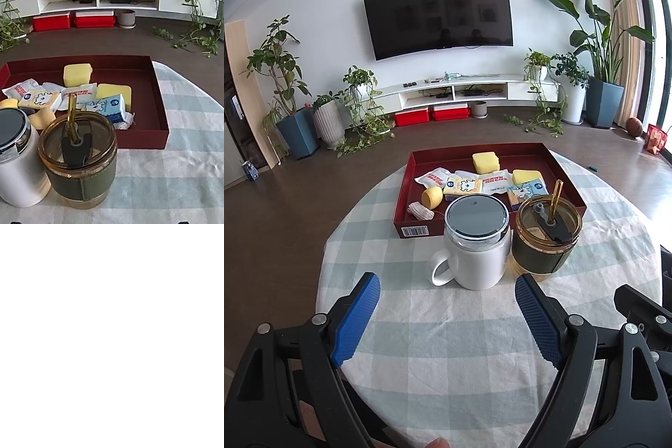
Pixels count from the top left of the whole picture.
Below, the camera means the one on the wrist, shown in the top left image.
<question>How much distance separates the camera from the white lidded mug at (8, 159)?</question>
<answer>Roughly 9 inches from the viewpoint.</answer>
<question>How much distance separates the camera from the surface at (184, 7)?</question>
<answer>Roughly 68 inches from the viewpoint.</answer>
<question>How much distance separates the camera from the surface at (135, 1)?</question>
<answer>Roughly 75 inches from the viewpoint.</answer>
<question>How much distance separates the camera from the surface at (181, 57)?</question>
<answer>Roughly 64 inches from the viewpoint.</answer>
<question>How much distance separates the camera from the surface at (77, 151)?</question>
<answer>Roughly 9 inches from the viewpoint.</answer>
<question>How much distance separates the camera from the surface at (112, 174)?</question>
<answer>Roughly 10 inches from the viewpoint.</answer>
